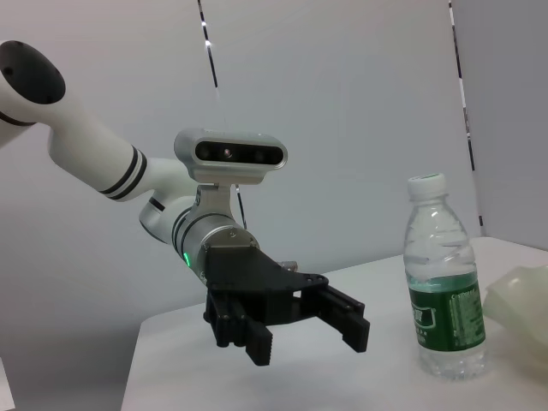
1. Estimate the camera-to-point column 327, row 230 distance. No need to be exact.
88 centimetres
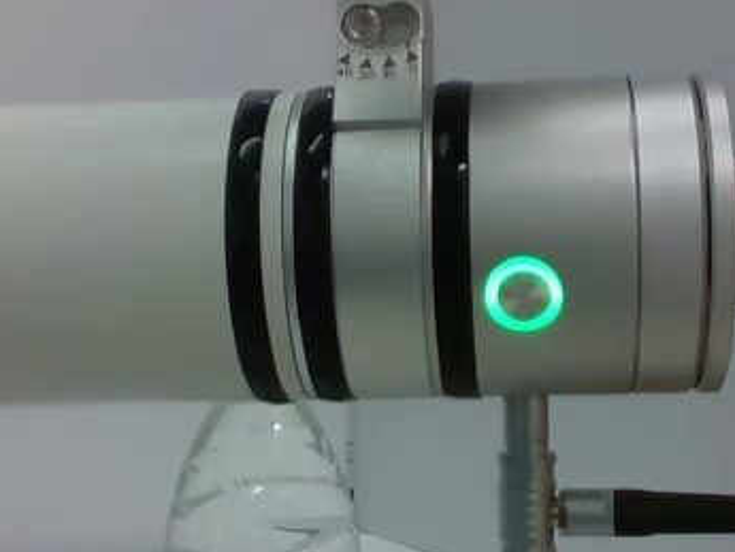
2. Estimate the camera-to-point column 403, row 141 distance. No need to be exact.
22 centimetres
